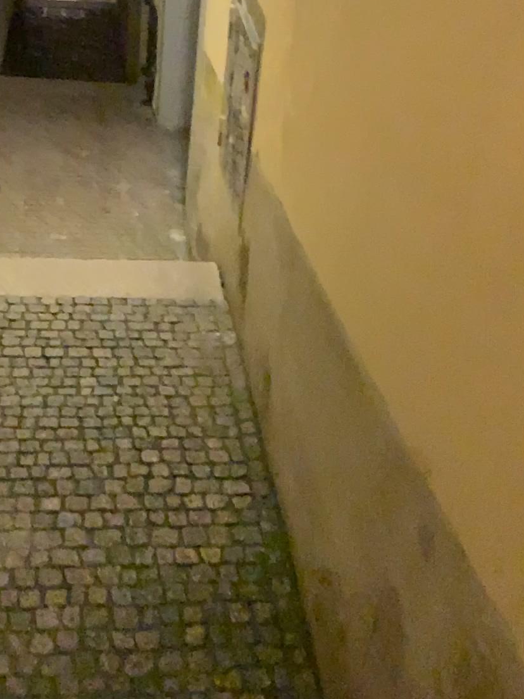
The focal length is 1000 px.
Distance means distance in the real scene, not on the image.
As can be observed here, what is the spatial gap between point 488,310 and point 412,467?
1.40 ft

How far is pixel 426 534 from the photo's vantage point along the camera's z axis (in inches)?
67.7

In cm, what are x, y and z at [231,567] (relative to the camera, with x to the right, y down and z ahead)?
(-8, 59, 272)

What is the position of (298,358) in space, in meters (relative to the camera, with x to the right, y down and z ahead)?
(0.09, 0.02, 2.64)

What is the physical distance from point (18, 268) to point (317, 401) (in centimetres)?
204

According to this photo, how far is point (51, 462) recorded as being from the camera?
119 inches

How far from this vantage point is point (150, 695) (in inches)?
88.2

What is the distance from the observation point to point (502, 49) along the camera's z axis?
1.40m

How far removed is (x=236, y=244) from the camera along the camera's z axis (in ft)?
12.5

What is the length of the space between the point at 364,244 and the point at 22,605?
126 cm

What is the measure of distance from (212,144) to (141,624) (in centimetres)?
236

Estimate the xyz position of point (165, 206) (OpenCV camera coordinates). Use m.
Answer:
(-0.47, -0.70, 4.87)

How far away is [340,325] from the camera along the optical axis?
2234 mm

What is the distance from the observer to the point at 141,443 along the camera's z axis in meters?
3.14

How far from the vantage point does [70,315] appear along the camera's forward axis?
377 cm

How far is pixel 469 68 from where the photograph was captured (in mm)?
1522
